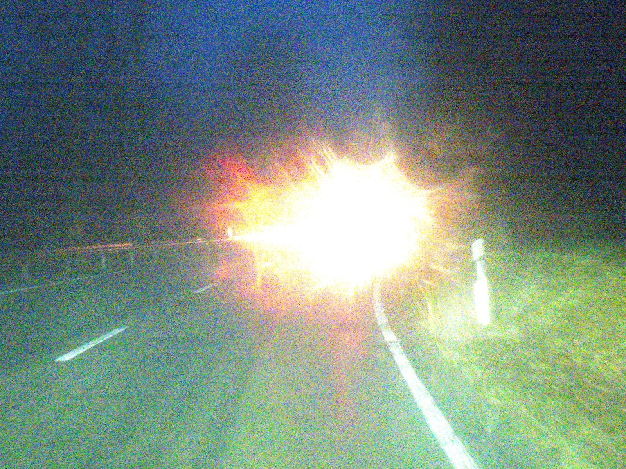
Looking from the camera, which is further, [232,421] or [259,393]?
[259,393]

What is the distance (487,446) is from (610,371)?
2.65 m

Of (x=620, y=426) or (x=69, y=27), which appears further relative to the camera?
(x=69, y=27)

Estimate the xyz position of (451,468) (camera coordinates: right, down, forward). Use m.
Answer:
(0.84, 1.41, 8.15)

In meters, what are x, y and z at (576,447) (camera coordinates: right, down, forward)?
(1.56, 1.26, 7.98)

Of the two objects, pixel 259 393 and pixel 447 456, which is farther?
pixel 259 393

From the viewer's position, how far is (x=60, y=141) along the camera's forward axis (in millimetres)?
46282

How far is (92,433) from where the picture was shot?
924 cm

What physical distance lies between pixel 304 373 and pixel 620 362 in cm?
330

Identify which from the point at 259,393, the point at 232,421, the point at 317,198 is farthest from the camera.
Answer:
the point at 317,198

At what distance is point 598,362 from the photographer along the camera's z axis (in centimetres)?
1148

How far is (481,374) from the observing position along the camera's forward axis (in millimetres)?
11423

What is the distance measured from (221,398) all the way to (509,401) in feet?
8.25

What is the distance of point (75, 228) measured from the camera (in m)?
46.3

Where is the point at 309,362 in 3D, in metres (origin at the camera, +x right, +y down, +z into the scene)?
(-0.04, 1.32, 13.96)

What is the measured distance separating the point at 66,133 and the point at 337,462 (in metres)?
39.3

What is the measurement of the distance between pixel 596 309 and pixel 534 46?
871 inches

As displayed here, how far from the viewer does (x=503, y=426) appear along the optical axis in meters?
9.29

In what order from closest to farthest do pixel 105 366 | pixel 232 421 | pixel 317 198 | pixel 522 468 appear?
pixel 522 468 → pixel 232 421 → pixel 105 366 → pixel 317 198

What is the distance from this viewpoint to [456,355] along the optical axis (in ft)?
42.1

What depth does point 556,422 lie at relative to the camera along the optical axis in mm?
8939

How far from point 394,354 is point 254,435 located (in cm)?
539

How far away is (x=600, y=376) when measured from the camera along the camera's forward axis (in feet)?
36.2
